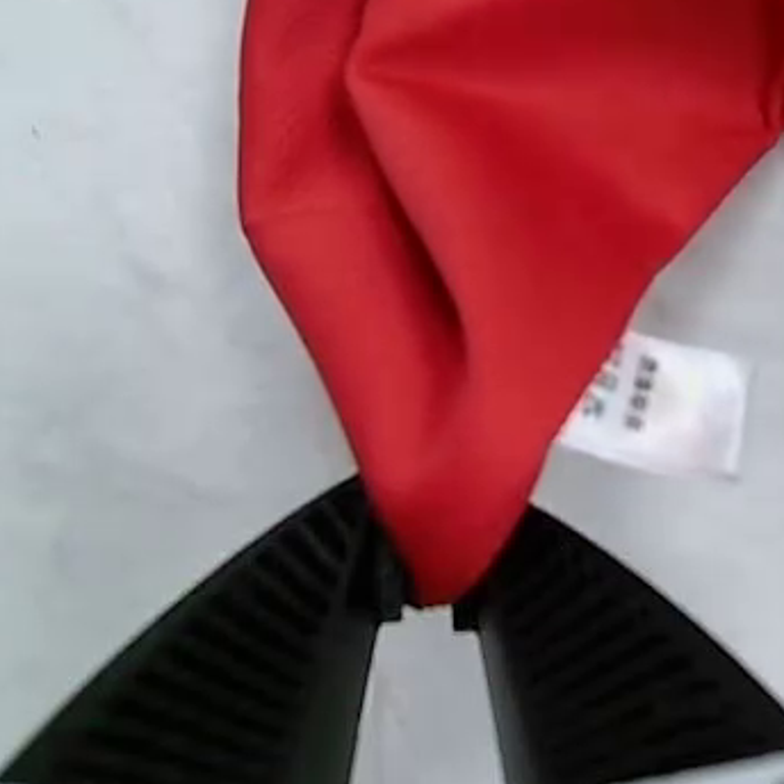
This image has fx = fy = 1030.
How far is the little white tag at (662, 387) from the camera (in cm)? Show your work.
Actual size ≈ 2.0 cm
Edge pixels: (643, 471), (673, 342)
Size in the image = √((673 - 643)² + (471 - 342)²) = 132 px
Depth = focal length × actual size / size in the image = 1030 × 2.0 / 132 = 15.6 cm
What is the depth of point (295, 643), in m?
0.10
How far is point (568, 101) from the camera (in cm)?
13.9
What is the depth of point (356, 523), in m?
0.12
